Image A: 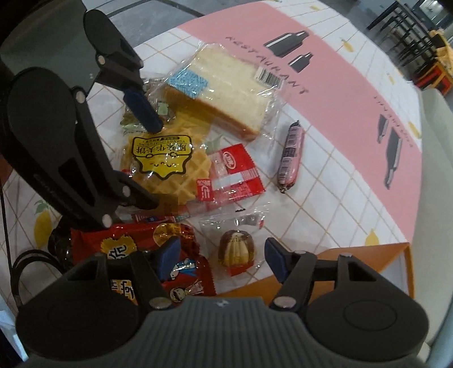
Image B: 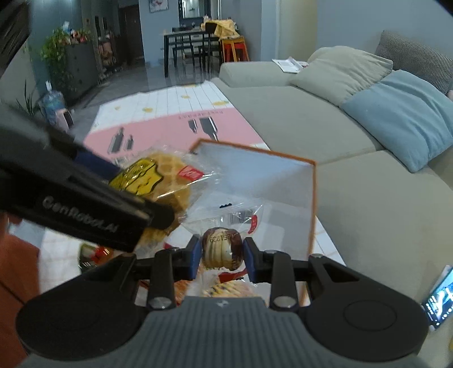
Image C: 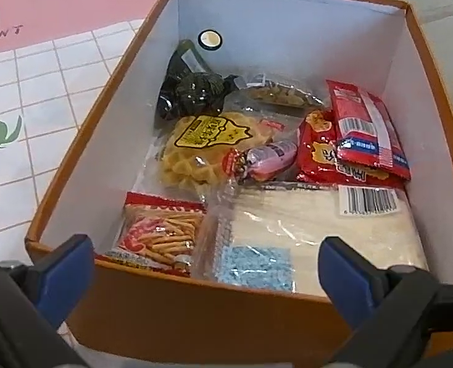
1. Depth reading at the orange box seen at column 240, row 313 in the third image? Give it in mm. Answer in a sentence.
It's 196 mm away.
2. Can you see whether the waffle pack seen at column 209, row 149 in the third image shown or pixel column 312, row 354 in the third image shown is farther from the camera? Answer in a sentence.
That's the waffle pack seen at column 209, row 149 in the third image shown.
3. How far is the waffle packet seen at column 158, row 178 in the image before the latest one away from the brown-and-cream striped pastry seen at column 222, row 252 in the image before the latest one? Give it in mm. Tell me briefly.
About 74 mm.
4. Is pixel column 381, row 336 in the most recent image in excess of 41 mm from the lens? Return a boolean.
True
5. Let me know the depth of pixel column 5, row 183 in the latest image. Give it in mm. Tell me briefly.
Approximately 353 mm.
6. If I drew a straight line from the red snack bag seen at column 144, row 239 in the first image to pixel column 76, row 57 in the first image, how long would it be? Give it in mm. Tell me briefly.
roughly 142 mm
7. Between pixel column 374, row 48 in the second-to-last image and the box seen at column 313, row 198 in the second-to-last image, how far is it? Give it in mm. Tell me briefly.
Best guess: 1262 mm.
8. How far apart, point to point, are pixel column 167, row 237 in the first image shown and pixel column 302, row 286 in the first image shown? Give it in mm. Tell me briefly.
roughly 128 mm
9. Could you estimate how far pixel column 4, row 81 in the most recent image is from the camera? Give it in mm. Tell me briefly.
Around 446 mm.
